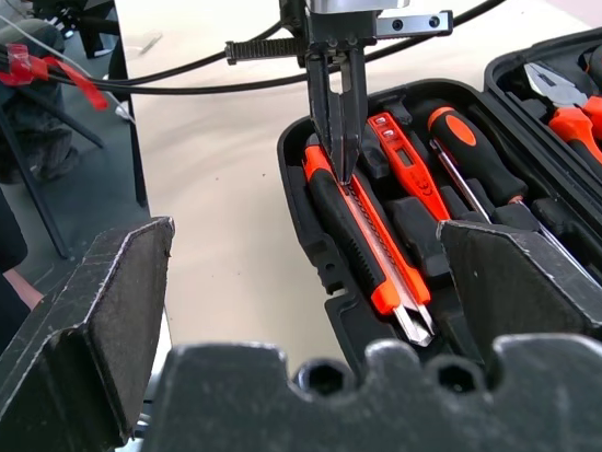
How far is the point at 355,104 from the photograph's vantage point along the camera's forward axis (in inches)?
9.30

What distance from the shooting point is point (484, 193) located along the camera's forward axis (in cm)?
24.3

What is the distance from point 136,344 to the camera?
2.83 inches

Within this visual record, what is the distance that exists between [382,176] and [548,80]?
0.416 feet

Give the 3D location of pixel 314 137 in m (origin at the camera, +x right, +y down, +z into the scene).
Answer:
(0.009, -0.059, 0.287)

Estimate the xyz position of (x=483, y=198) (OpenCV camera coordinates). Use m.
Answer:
(0.100, -0.015, 0.241)

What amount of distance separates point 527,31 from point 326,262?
0.293 m

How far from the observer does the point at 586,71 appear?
293 millimetres

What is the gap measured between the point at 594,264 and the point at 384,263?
0.098 metres

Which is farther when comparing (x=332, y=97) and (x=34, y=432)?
(x=332, y=97)

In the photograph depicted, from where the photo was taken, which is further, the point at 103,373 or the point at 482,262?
the point at 482,262

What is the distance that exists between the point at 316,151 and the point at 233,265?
0.087 metres

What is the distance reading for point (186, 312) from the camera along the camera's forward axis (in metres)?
0.246

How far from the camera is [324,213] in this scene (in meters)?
0.246

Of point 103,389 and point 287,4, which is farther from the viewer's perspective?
point 287,4

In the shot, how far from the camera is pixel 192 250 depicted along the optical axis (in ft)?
0.898

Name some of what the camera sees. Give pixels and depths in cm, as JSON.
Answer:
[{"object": "orange-and-black utility knife", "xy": [367, 239], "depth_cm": 23.1}]

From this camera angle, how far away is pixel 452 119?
274mm
